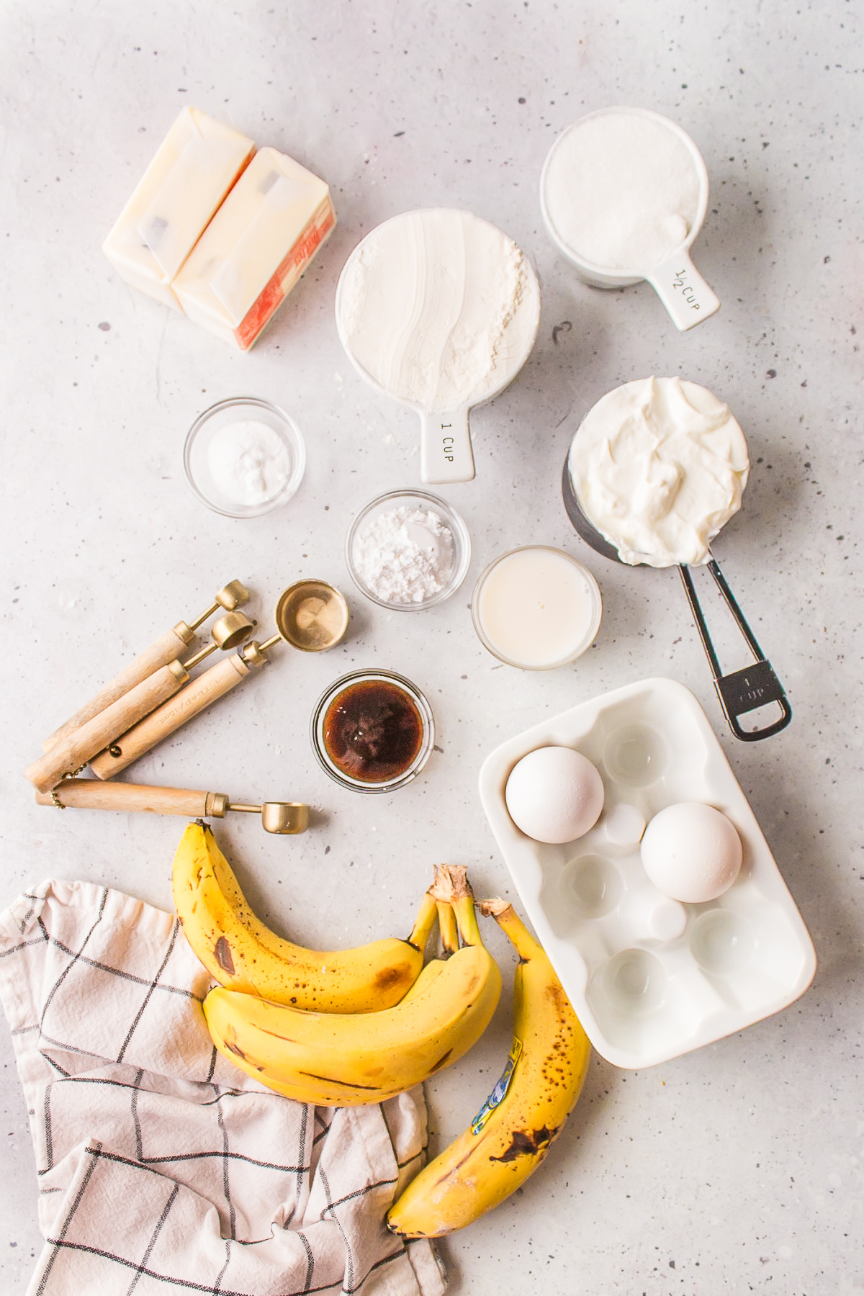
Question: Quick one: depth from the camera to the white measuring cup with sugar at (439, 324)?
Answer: 41.6 cm

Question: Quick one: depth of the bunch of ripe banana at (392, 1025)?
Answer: 40.7 cm

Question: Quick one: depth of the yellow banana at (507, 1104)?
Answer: 43.3 cm

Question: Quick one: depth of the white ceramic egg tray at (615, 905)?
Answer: 42.5 cm

